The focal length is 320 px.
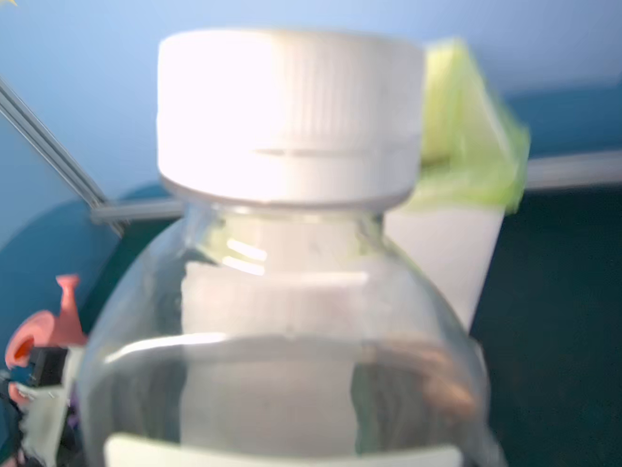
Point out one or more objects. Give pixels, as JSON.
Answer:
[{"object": "white cap", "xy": [291, 118]}]

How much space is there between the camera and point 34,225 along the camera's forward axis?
61.8 cm

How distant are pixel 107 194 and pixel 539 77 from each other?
2.936 ft

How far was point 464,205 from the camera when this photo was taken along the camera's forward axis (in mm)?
268

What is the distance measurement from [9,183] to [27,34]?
0.958 ft

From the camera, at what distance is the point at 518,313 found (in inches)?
20.13

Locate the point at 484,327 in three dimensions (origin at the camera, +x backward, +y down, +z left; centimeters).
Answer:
(-50.9, 12.0, -23.5)

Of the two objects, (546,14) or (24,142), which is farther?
(24,142)

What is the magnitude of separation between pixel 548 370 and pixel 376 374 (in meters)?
0.500

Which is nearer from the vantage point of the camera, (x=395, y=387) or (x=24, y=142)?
(x=395, y=387)

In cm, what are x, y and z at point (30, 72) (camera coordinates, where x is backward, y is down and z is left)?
(-50.0, -28.5, 53.2)

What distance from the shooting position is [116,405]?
62mm

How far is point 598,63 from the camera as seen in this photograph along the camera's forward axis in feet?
1.496

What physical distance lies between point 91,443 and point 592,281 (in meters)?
0.620

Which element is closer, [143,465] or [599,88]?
[143,465]

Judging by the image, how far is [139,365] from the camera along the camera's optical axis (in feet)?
0.205

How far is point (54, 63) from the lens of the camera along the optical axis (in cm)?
48.5

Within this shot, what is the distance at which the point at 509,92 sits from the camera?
49.5cm
